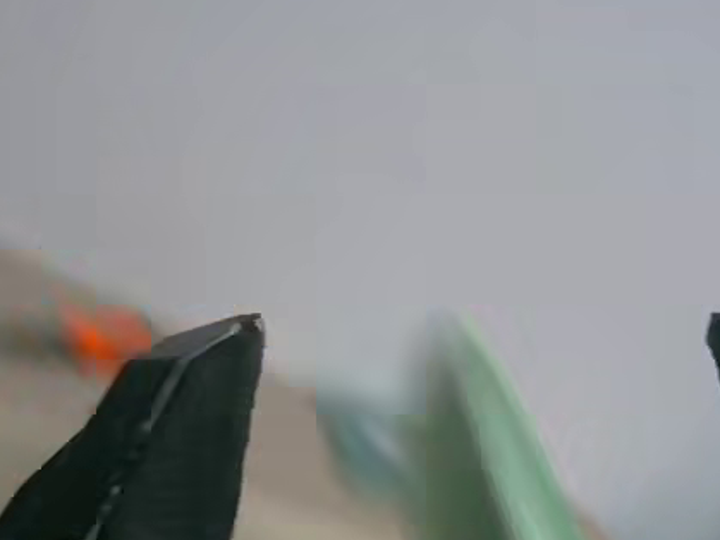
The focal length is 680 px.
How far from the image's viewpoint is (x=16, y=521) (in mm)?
62

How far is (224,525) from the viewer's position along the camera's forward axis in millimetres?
85

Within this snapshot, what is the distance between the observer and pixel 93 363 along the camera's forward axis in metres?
0.466

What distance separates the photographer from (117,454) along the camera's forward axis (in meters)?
0.065

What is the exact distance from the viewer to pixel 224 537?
0.280 ft

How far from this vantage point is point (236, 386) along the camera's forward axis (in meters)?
0.090

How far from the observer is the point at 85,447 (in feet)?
0.220
